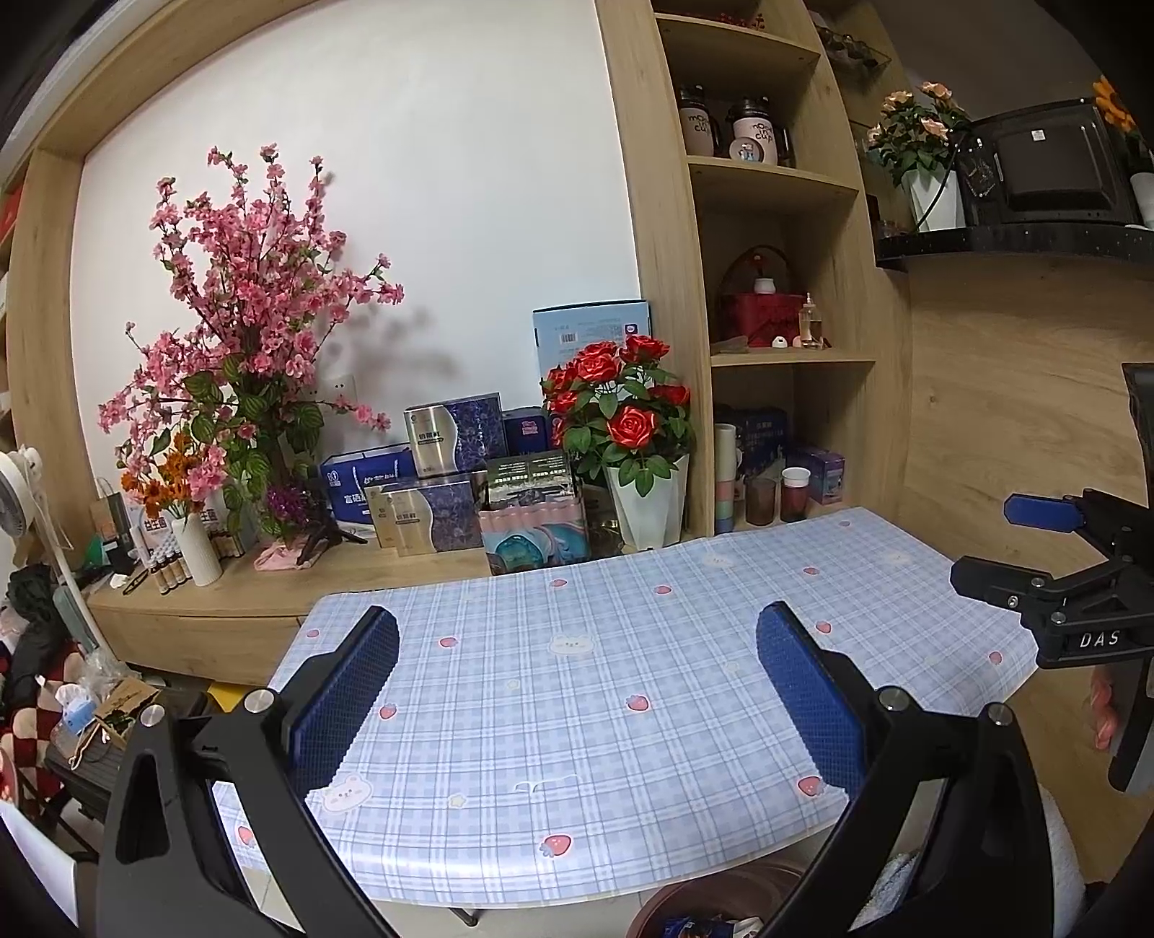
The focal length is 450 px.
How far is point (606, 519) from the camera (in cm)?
104.5
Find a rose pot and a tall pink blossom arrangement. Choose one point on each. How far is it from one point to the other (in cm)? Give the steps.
Rose pot: at (650, 519), depth ≈ 85.8 cm
Tall pink blossom arrangement: at (274, 291), depth ≈ 72.0 cm
Difference in the image plane ≈ 91.7 cm
Depth difference = 85.8 − 72.0 = 13.8 cm
Distance = √(difference in the image plane² + depth difference²) = √(91.7² + 13.8²) = 92.7 cm
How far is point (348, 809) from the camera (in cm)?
33.7
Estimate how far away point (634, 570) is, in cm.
78.6
